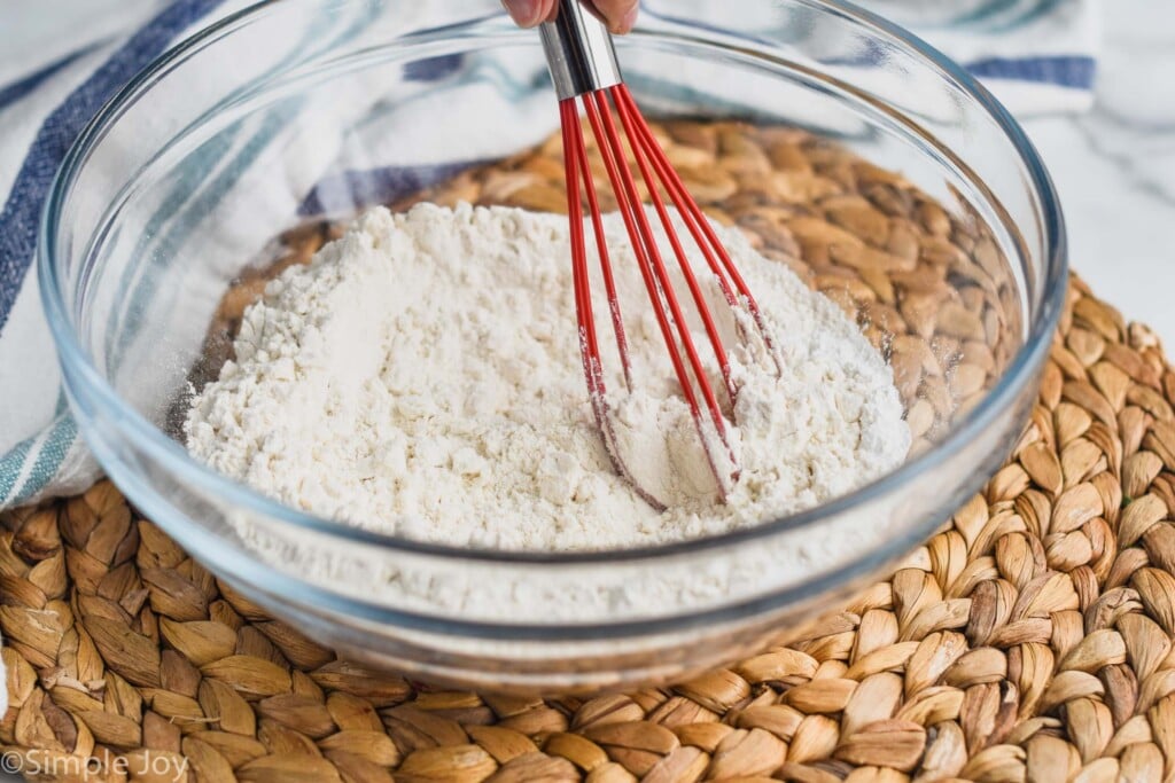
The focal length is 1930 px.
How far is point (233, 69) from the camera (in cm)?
54.2
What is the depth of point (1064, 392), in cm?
53.3
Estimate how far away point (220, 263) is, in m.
0.550
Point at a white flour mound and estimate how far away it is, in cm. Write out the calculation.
Pixel: (507, 404)
Edges: (220, 375), (901, 416)
Apparent size = sqrt((901 - 220)^2 + (416 - 375)^2) = 682 px
Real size: about 17.5 cm
Distance = focal length * real size / apparent size = 1930 * 17.5 / 682 = 49.5 cm
